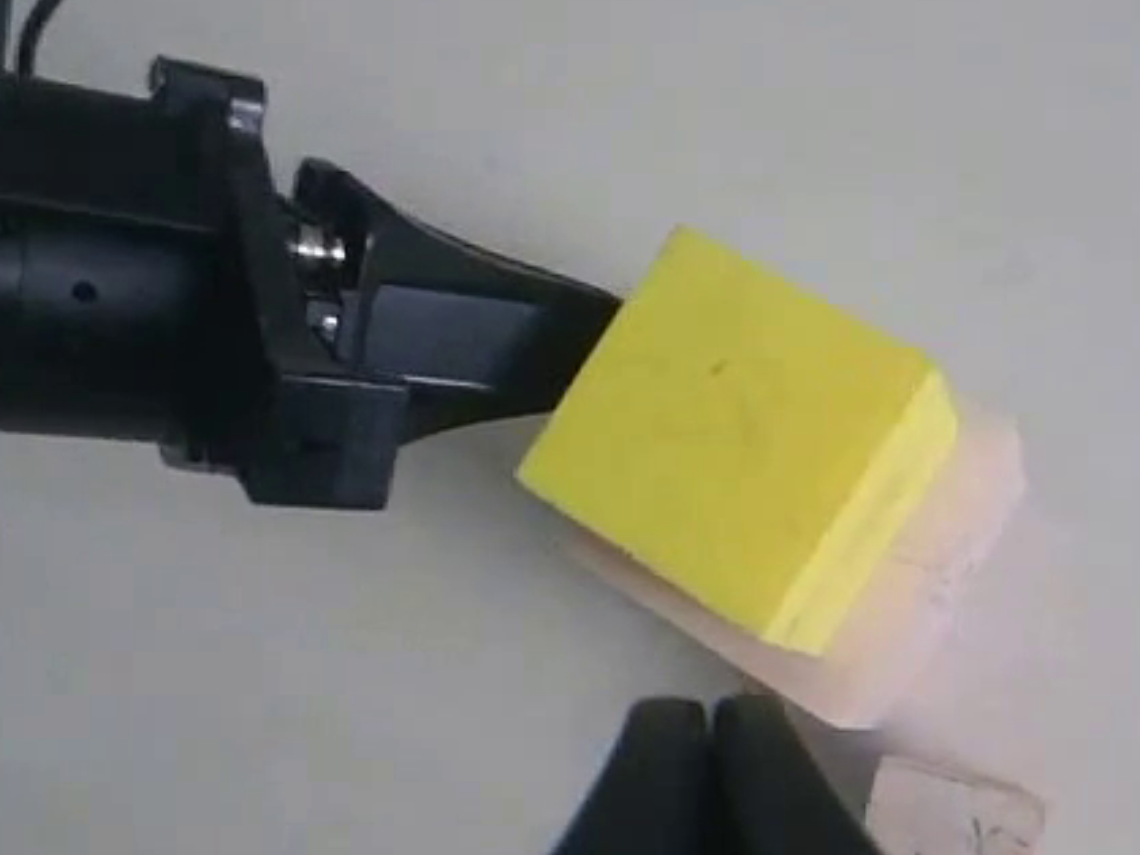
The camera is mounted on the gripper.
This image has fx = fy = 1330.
What's the camera depth reading for the yellow cube at (747, 438)? (Unit: cm) A rough figure will do. Just the number.

25

Would you say the yellow cube at (747, 438) is wider than 4 cm? Write 1 for yes and 0 for no.

1

